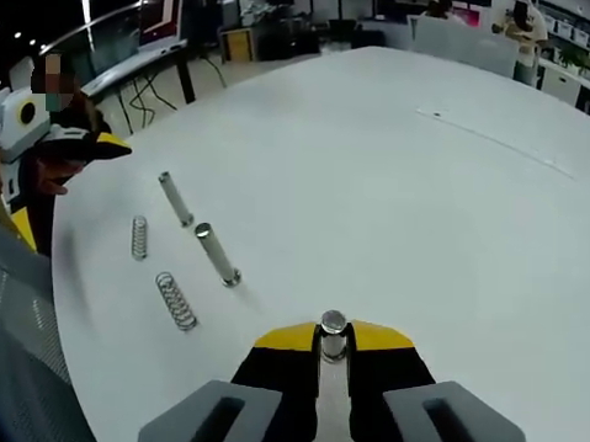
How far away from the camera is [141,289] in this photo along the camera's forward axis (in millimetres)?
198

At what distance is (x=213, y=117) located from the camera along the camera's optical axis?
0.452 meters

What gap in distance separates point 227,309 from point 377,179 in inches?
7.50

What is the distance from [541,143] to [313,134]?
15.63 inches

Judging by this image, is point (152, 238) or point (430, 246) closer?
point (430, 246)

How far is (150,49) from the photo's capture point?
537mm

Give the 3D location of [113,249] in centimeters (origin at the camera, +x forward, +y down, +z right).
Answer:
(23.9, 3.3, -20.3)

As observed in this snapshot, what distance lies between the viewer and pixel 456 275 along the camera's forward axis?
0.546ft

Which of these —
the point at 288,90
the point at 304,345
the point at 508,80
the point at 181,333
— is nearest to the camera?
the point at 304,345

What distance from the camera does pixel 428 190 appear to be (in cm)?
23.6

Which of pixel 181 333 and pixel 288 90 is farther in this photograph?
pixel 288 90

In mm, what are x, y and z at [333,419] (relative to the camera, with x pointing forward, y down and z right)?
(116, 113, 18)

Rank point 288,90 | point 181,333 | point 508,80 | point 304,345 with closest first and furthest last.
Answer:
1. point 304,345
2. point 181,333
3. point 288,90
4. point 508,80

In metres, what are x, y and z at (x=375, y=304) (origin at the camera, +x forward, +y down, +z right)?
(0.165, 0.057, 0.053)

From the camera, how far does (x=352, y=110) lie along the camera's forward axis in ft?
1.293

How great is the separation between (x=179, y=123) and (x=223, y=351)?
461 mm

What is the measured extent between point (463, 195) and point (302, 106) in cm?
31.3

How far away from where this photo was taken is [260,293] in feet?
0.606

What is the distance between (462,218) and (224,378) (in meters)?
0.233

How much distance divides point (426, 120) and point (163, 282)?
0.411 meters

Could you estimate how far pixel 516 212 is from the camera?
195 millimetres

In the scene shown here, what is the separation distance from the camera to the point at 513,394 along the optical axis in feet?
0.302

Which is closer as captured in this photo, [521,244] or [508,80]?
[521,244]
